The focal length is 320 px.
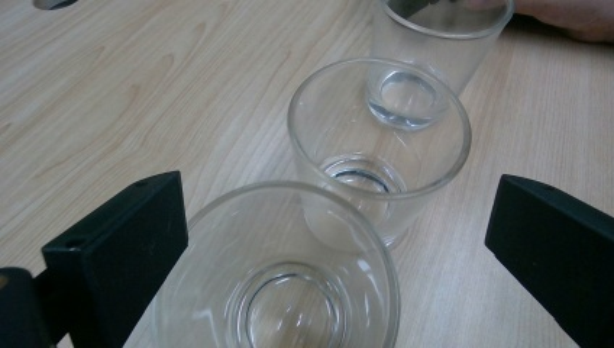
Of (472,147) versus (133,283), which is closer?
(133,283)

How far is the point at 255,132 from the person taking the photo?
0.23 m

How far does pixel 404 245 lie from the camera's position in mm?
186

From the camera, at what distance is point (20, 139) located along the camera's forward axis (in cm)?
23.0

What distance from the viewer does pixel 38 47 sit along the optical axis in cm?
28.5

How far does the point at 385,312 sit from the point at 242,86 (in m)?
0.19

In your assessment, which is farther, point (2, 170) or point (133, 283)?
point (2, 170)

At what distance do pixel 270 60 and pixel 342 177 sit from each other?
0.13 metres

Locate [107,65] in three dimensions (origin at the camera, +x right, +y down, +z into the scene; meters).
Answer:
(-0.173, -0.094, 0.270)

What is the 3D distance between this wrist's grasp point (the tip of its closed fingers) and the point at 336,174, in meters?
0.10

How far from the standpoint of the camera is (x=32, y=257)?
7.29 inches

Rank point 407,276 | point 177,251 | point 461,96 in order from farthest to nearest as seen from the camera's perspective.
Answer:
point 461,96 → point 407,276 → point 177,251

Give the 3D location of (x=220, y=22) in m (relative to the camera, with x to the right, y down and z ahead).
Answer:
(-0.082, -0.145, 0.298)

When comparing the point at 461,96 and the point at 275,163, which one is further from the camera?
the point at 461,96

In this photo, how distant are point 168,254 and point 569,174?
0.817 feet

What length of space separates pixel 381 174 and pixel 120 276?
17.3 cm

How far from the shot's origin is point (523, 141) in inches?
8.81

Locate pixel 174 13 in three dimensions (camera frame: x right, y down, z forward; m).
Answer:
(-0.130, -0.158, 0.307)

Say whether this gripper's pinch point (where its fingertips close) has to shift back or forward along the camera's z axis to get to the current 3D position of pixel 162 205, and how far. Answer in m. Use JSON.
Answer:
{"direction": "back", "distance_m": 0.037}

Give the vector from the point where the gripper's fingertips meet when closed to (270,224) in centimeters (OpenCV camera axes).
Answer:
(-2.8, 1.7, 3.9)

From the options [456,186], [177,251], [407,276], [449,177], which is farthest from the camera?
[456,186]

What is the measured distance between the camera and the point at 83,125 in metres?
0.24

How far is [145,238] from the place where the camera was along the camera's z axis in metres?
0.07

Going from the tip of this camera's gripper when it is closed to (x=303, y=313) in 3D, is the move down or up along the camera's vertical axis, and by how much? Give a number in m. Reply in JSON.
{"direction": "down", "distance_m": 0.067}

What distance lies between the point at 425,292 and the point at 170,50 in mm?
278

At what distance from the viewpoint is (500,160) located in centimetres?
21.6
